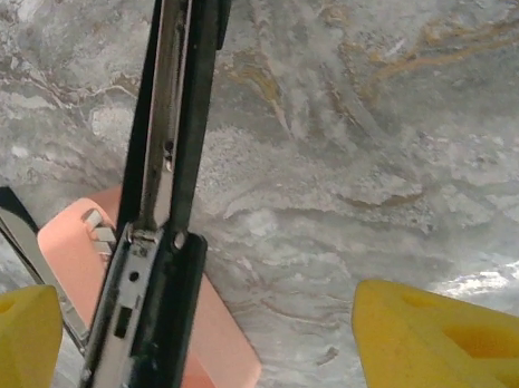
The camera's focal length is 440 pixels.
Operator: Which way, left or right in the camera view, would the staples at (101, 230) need to slide to close the horizontal gap with the stapler at (179, 73)?
Robot: right
Operator: If the arm picks up the staples at (101, 230) and sets it down on the stapler at (179, 73), is its sideways motion in the image rightward?
Robot: yes
